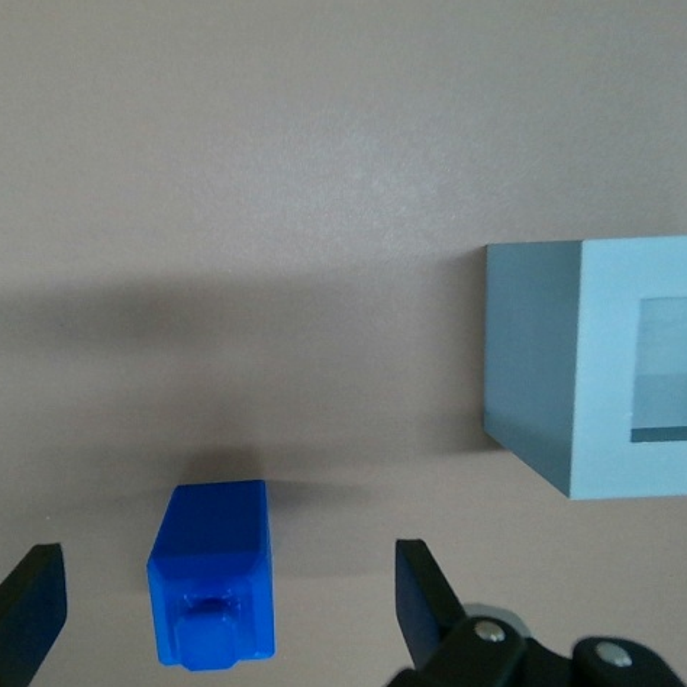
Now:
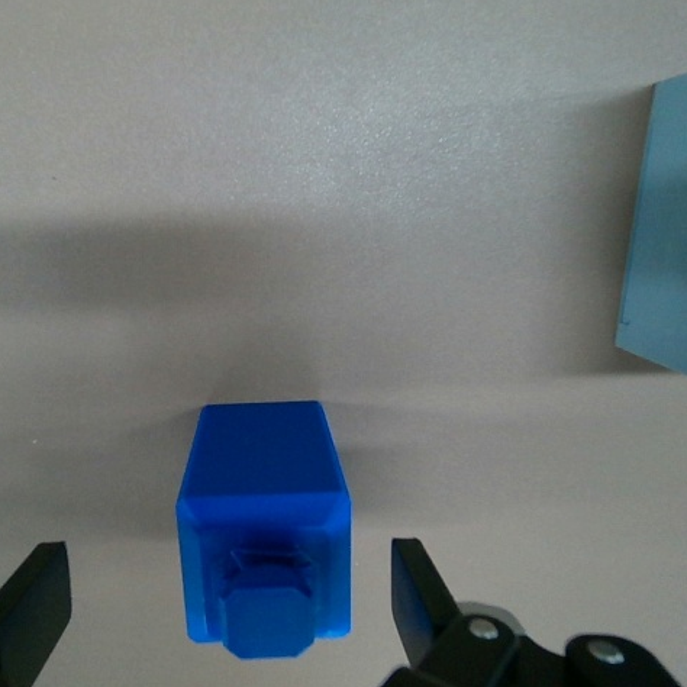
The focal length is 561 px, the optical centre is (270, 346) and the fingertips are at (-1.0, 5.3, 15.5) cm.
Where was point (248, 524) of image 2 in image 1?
[198, 575]
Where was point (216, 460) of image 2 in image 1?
[179, 529]
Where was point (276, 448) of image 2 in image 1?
[224, 519]
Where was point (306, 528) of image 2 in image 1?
[237, 578]
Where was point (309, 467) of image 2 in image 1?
[245, 533]
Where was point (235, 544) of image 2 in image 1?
[188, 590]
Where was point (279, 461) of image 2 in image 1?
[224, 529]
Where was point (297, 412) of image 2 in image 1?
[245, 489]
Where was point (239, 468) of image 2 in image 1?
[195, 535]
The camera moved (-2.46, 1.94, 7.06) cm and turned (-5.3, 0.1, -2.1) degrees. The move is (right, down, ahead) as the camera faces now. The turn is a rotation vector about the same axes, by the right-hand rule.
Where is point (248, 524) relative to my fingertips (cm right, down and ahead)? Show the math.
In image 1: (198, 575)
Lens distortion: small
Corrected for the turn = (198, 575) rotated by (5.3, -0.1, 2.1) degrees = (192, 514)
Disparity in x = 192 - 248 = -56 px
Pixels from centre = 192 - 270 = -78 px
Depth = (focal length × move right - pixels from centre × move ahead) / disparity = (561 × (-2.46) - (-78) × 7.06) / (-56) = (-1380.06 - (-550.68)) / (-56) = -829.38 / (-56) = 14.8 cm
Right of the camera = (x - centre x) × depth / focal length = (248 - 270) × 14.8 / 561 = -0.6 cm
Down from the camera = (y - centre y) × depth / focal length = (524 - 346) × 14.8 / 561 = 4.7 cm
From the fingertips = (right, down, depth) - fingertips = (-0.6, 4.7, 14.8) - (-1.0, 5.3, 15.5) = (0.4, -0.6, -0.7) cm
Is that point where the fingertips would close? yes
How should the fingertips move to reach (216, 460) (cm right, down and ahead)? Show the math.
In image 1: (179, 529)
Lens distortion: small
Corrected for the turn = (179, 529) rotated by (5.3, -0.1, 2.1) degrees = (175, 470)
Disparity in x = 175 - 216 = -41 px
Pixels from centre = 175 - 270 = -95 px
Depth = (focal length × move right - pixels from centre × move ahead) / disparity = (561 × (-2.46) - (-95) × 7.06) / (-41) = (-1380.06 - (-670.7)) / (-41) = -709.36 / (-41) = 17.3 cm
Right of the camera = (x - centre x) × depth / focal length = (216 - 270) × 17.3 / 561 = -1.7 cm
Down from the camera = (y - centre y) × depth / focal length = (460 - 346) × 17.3 / 561 = 3.5 cm
From the fingertips = (right, down, depth) - fingertips = (-1.7, 3.5, 17.3) - (-1.0, 5.3, 15.5) = (-0.7, -1.8, 1.8) cm
Is that point where the fingertips would close? no
